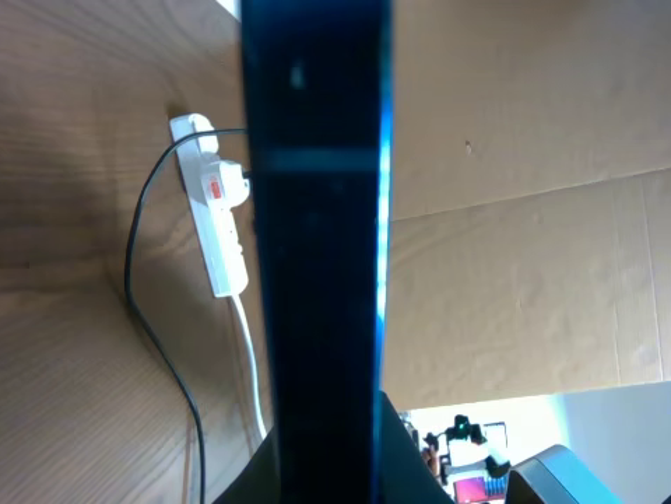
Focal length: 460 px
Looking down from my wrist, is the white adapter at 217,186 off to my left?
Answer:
Yes
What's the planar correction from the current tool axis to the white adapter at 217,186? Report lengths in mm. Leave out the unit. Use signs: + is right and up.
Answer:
(-139, -79)
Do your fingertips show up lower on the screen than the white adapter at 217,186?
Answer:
Yes
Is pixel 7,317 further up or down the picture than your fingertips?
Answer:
Up
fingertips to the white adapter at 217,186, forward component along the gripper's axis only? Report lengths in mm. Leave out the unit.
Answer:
397
